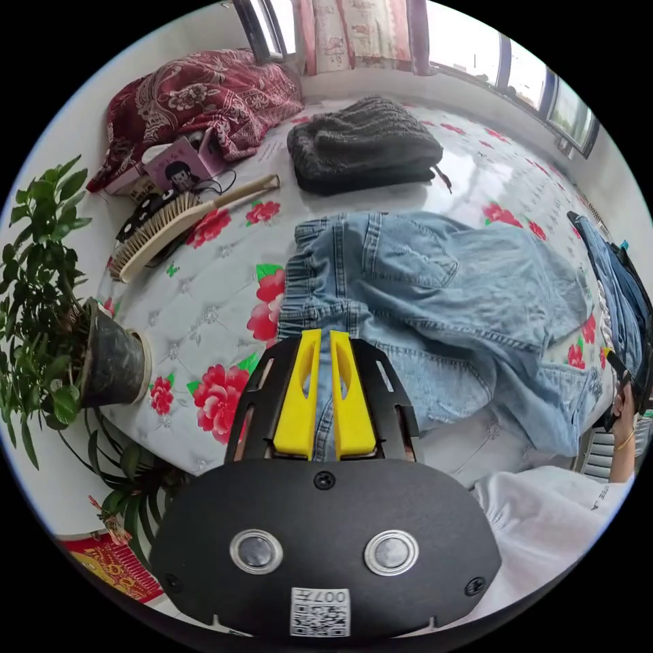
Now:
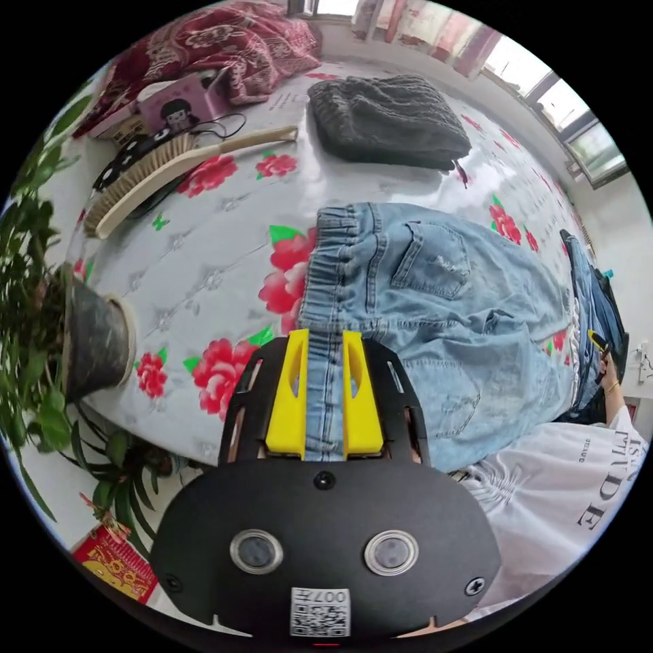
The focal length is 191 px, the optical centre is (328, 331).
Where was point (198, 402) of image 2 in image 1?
[197, 420]
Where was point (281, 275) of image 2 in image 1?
[265, 307]
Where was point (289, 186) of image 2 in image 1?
[272, 228]
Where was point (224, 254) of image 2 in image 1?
[220, 292]
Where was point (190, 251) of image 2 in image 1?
[195, 292]
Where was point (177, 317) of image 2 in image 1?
[184, 347]
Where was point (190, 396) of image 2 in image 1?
[190, 414]
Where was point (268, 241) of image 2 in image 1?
[254, 278]
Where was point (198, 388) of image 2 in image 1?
[197, 408]
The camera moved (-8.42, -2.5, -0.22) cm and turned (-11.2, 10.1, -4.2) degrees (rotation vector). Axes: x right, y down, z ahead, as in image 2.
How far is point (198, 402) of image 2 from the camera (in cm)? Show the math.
Same point in image 1: (197, 420)
Lens distortion: too large to triangulate
Depth ≈ 25.4 cm
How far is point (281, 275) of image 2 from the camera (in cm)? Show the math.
Same point in image 1: (265, 307)
Lens distortion: small
Corrected for the turn = (265, 307) rotated by (11.2, -10.1, 4.2) degrees = (224, 257)
Disparity in x = 224 - 281 = -57 px
Pixels from centre = 224 - 328 = -104 px
Depth = (focal length * move right - pixels from centre * move ahead) / disparity = (191 * (-8.42) - (-104) * (-0.22)) / (-57) = (-1608.22 - 22.88) / (-57) = -1631.1 / (-57) = 28.6 cm
